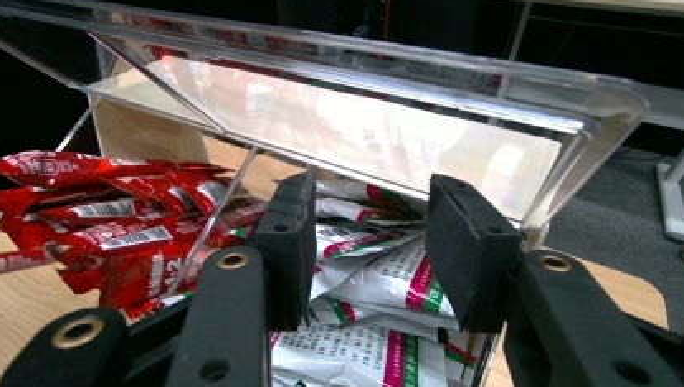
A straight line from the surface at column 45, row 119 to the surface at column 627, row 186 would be 2.1 metres long.
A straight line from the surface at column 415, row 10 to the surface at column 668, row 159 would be 1.3 metres long.
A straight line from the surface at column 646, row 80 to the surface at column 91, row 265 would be 2.0 metres long.
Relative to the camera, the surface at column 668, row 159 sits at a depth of 1.6 metres.
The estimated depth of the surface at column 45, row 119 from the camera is 0.9 metres.
